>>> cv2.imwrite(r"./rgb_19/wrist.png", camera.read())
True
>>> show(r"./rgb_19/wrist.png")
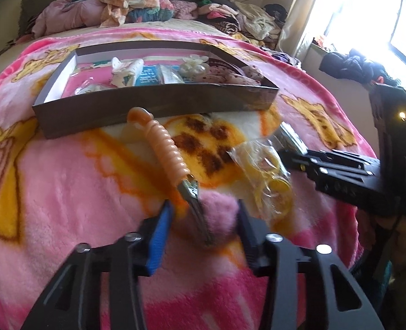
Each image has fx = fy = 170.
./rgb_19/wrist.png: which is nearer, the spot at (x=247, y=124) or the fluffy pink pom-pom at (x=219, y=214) fluffy pink pom-pom at (x=219, y=214)
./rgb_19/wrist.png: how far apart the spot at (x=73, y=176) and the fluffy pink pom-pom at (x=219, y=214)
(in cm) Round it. 12
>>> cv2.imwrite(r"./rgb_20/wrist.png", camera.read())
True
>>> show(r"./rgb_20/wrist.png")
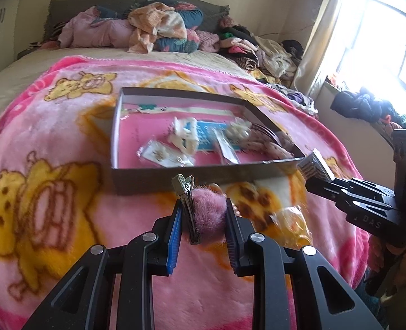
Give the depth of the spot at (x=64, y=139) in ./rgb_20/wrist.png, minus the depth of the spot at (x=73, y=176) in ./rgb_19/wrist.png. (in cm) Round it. 9
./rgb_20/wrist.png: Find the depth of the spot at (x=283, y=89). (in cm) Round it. 145
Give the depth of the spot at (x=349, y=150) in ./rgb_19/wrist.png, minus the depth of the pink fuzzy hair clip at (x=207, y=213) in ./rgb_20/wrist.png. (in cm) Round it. 17
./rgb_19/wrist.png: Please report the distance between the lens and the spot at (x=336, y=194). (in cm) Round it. 11
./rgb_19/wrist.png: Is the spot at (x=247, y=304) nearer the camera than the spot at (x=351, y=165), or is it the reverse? spot at (x=247, y=304)
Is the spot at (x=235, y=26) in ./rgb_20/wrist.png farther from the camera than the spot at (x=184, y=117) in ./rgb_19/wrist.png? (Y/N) Y.
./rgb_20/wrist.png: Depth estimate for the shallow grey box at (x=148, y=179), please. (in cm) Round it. 17
